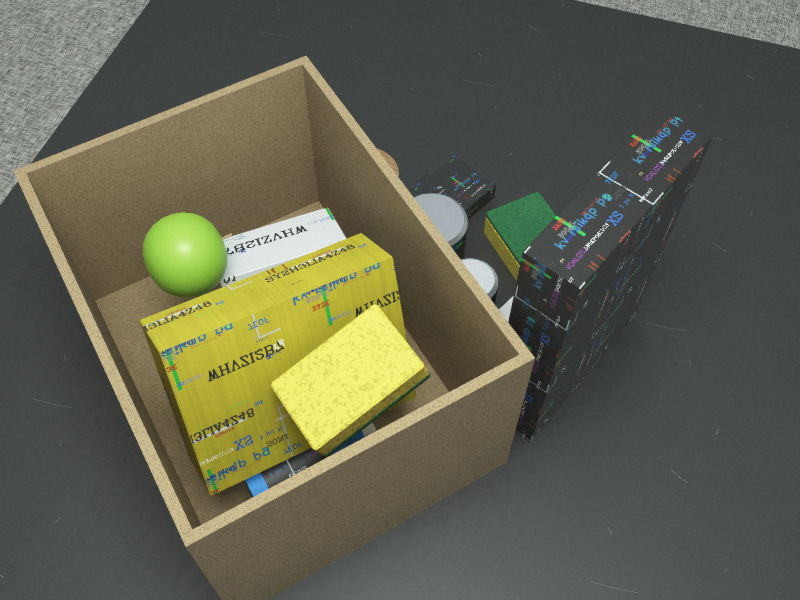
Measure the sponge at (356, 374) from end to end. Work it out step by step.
Real span ≈ 11.4 cm
Opposite edges: (295, 422), (403, 338)
Span in pixels = √((403 − 295)² + (422 − 338)²) = 137 px
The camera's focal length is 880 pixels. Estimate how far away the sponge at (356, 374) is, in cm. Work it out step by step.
Depth = focal length × real span ÷ span in pixels = 880 × 11.4 ÷ 137 = 73.2 cm
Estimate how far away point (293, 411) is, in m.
0.738
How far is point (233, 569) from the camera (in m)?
0.709
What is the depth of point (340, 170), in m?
0.927
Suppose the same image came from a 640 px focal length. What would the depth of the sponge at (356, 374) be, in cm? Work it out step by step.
Depth = focal length × real span ÷ span in pixels = 640 × 11.4 ÷ 137 = 53.3 cm
